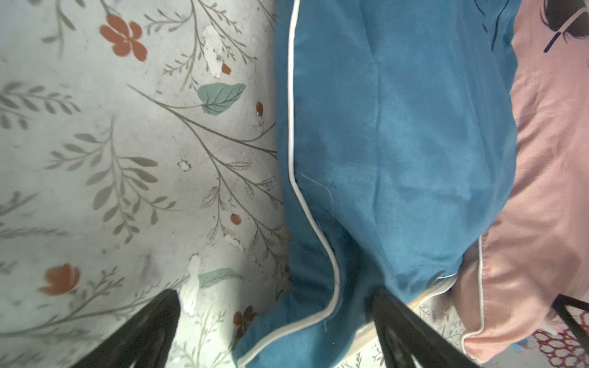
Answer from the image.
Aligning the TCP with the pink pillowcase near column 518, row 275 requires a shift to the right.
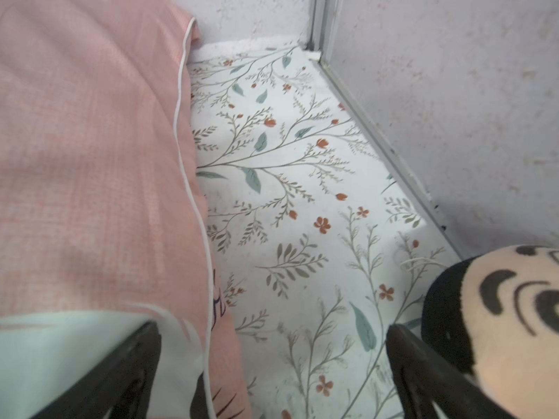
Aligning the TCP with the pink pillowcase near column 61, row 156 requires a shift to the left.
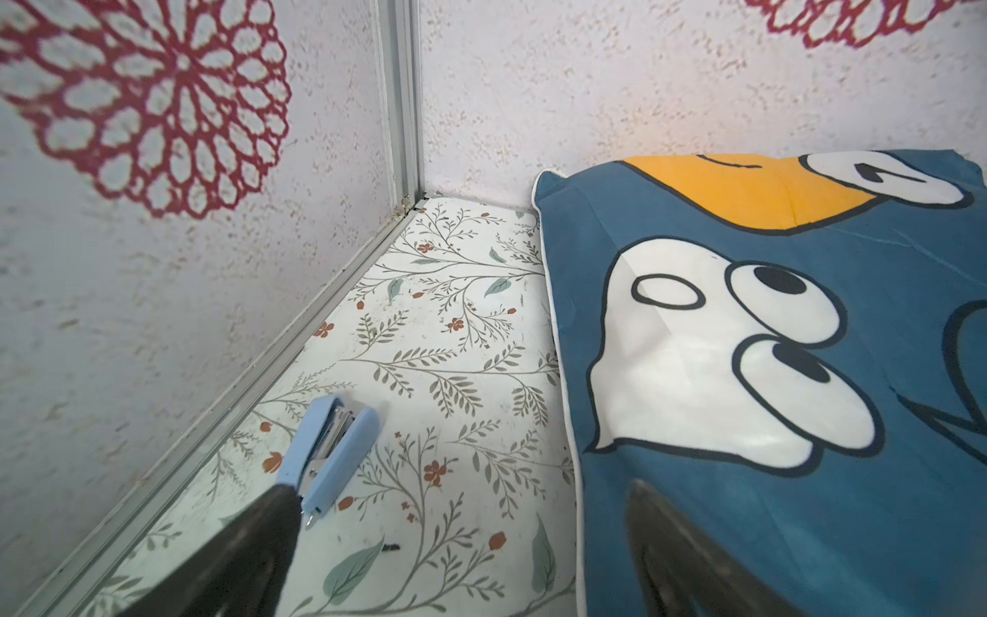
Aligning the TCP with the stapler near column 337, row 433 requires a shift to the left.
